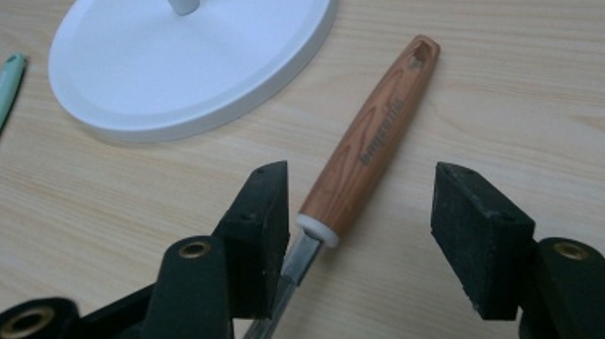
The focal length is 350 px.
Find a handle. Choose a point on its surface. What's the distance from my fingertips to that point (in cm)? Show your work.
Where the fingertips would meet: at (359, 186), depth ≈ 11.2 cm
Handle: at (357, 163), depth ≈ 15.0 cm
Ahead = object depth − fingertip depth = 15.0 − 11.2 = 3.8 cm
Right of the fingertips ≈ 0.2 cm
Down from the fingertips ≈ -0.7 cm
Distance = √(ahead² + right² + down²) = √(3.8² + 0.2² + (-0.7)²) = 3.9 cm
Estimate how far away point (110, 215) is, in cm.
18.8
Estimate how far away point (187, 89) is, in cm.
20.6
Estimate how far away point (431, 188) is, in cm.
16.0
